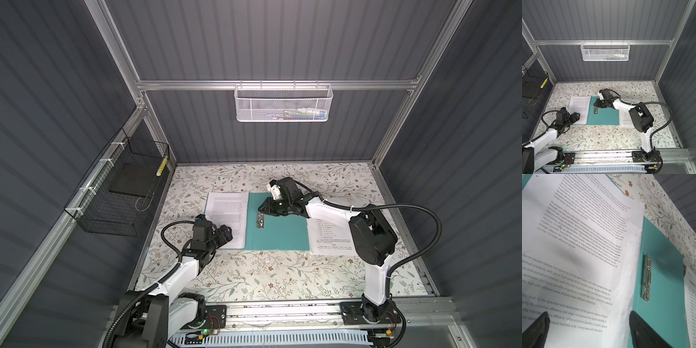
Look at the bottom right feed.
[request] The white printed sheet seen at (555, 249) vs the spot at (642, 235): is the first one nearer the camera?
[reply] yes
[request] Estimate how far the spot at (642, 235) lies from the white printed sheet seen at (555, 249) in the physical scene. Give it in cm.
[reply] 21.6
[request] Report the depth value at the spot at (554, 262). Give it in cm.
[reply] 11.7
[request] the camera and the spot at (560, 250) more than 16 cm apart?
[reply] no
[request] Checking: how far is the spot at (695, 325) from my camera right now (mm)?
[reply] 396
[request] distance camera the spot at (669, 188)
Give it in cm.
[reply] 47.6
